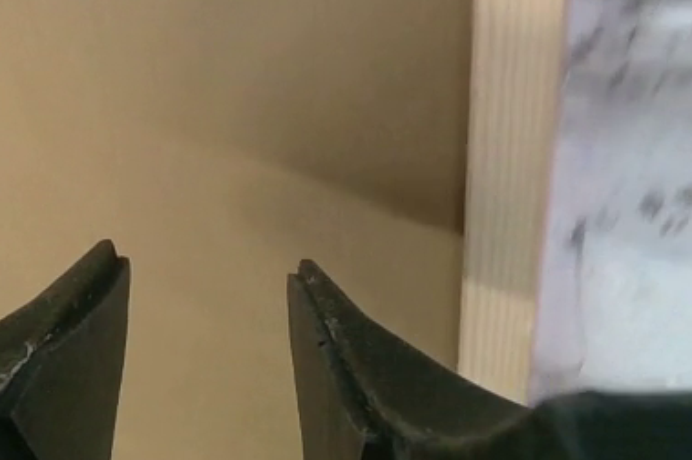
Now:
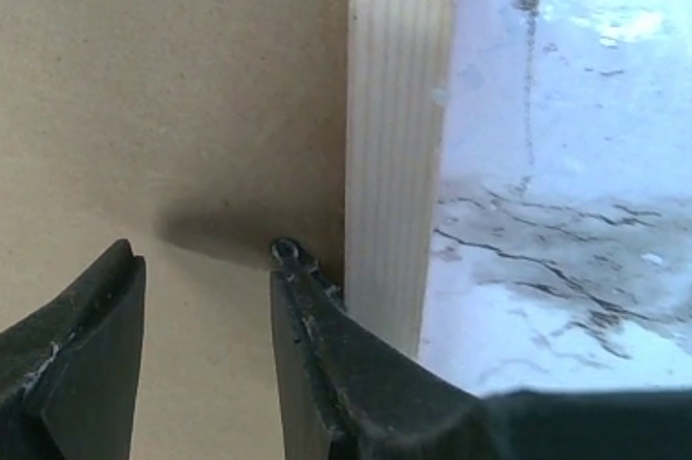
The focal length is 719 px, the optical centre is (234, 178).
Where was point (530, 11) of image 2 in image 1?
[577, 246]
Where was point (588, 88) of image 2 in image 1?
[625, 302]
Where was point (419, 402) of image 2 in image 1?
on the gripper
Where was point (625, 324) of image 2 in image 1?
out of view
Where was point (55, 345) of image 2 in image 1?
on the gripper
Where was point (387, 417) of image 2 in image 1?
on the gripper
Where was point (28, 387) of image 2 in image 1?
on the gripper
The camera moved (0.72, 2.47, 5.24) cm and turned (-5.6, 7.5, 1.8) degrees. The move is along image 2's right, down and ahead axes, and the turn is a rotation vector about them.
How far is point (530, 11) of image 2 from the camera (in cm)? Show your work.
Match in image 1: (577, 246)
Lens distortion: small
Without the rotation = (577, 246) rotated by (5.6, -7.5, -1.8) degrees = (467, 165)
Shift in y = 165 - 11 = 154 px
Pixels from centre = 165 - 178 = -13 px
Depth = (focal length × move down - pixels from centre × move ahead) / shift = (719 × 2.47 - (-13) × 5.24) / 154 = (1775.93 - (-68.12)) / 154 = 1844.05 / 154 = 12.0 cm
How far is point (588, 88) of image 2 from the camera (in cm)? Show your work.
Match in image 1: (625, 302)
Lens distortion: small
Without the rotation = (625, 302) rotated by (5.6, -7.5, -1.8) degrees = (509, 215)
Shift in y = 215 - 88 = 127 px
Pixels from centre = 215 - 178 = 37 px
Depth = (focal length × move down - pixels from centre × move ahead) / shift = (719 × 2.47 - 37 × 5.24) / 127 = (1775.93 - 193.88) / 127 = 1582.05 / 127 = 12.5 cm
